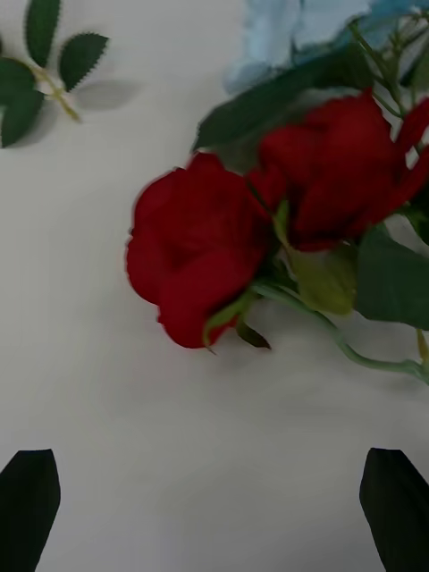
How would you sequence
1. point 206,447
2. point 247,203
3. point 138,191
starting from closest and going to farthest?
1. point 247,203
2. point 206,447
3. point 138,191

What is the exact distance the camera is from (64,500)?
18.7 cm

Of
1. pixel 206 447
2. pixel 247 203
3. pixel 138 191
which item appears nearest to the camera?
pixel 247 203

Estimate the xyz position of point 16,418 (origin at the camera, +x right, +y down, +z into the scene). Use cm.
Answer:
(-11.1, 7.5, 19.7)

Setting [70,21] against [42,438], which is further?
[70,21]

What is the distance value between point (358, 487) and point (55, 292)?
0.20 m

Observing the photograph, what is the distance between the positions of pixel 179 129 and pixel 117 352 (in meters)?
0.15

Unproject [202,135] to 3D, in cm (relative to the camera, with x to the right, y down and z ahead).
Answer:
(-0.6, -9.5, 22.0)

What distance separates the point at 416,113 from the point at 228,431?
0.608 ft

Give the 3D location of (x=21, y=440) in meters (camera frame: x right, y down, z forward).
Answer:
(-0.107, 0.086, 0.194)

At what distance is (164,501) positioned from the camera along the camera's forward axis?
7.28 inches

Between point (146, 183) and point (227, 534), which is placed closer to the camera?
point (227, 534)

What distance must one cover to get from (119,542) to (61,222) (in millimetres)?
187

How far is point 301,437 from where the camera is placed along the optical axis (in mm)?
190

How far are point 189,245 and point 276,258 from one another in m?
0.05

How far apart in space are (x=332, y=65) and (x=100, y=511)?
26.0cm

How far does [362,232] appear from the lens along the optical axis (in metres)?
0.17

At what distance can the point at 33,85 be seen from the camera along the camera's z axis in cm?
24.4

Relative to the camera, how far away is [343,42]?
16.9 cm

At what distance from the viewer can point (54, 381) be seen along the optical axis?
201mm

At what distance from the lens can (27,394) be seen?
0.20 meters

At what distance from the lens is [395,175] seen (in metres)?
0.16

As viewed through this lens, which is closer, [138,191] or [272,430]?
[272,430]
